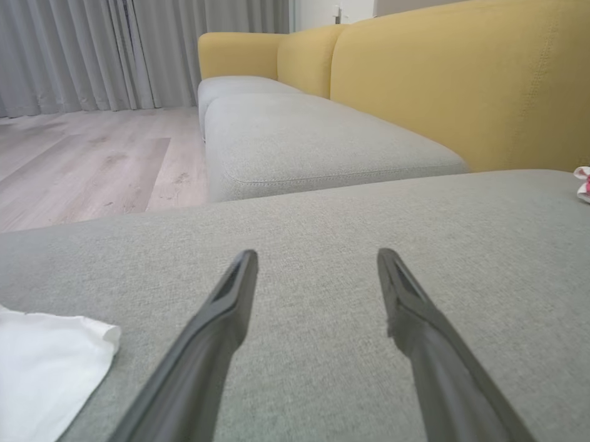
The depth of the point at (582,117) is 23.5 inches.
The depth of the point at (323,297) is 8.0 inches.
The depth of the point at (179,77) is 129.2 inches.
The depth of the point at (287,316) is 7.5 inches.
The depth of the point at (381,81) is 42.3 inches.
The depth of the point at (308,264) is 9.3 inches.
